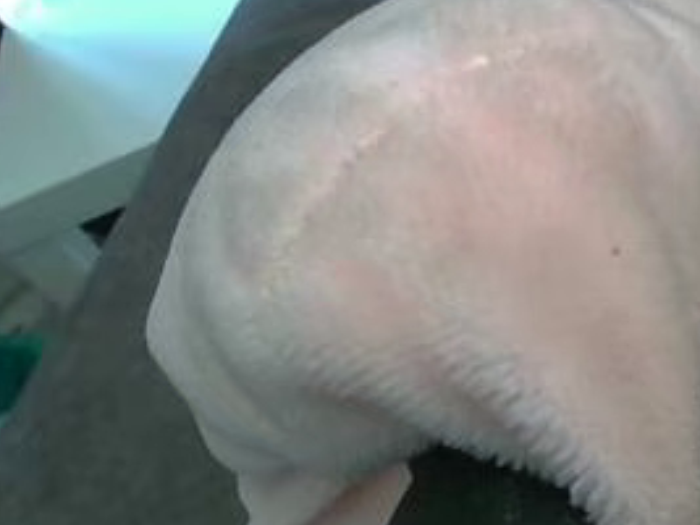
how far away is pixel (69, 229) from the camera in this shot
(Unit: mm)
1010 millimeters
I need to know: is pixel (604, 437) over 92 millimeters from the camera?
no
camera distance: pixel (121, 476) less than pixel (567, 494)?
no
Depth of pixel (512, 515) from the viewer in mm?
58 millimeters
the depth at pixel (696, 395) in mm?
63 millimeters
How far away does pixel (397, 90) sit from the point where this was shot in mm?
68 millimeters
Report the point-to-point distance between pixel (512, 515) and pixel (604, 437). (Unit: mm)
7 millimeters
